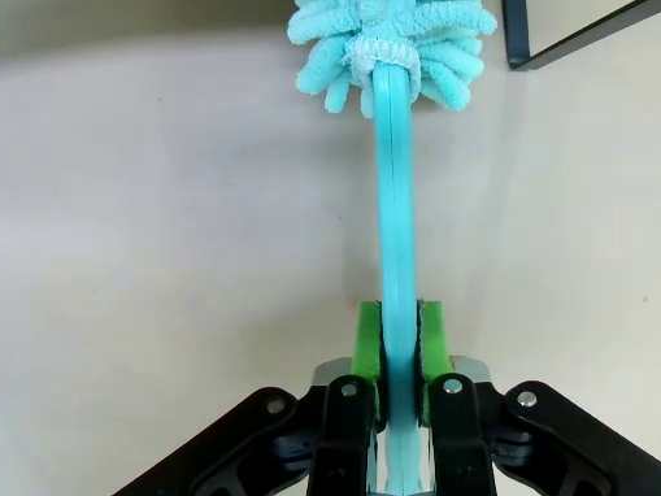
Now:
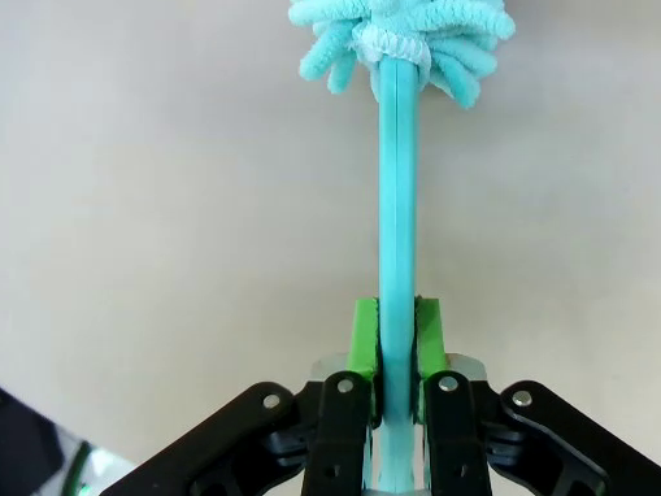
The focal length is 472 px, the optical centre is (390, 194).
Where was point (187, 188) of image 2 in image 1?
out of view
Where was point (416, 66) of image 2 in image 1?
moved
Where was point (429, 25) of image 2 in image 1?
moved
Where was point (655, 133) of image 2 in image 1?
[3, 295]
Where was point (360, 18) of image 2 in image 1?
moved
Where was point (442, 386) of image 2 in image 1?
on the gripper
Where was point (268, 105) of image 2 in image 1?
out of view
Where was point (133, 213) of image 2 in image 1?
out of view
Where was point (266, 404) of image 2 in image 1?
on the gripper
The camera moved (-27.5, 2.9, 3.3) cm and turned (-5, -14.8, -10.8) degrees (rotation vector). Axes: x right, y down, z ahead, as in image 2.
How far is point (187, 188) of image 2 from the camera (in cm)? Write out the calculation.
Match in image 1: out of view, so can't triangulate
Estimated depth ≈ 23.1 cm
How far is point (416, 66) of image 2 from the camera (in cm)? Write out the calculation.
Match in image 1: it moved, so can't triangulate
Estimated depth ≈ 13.0 cm
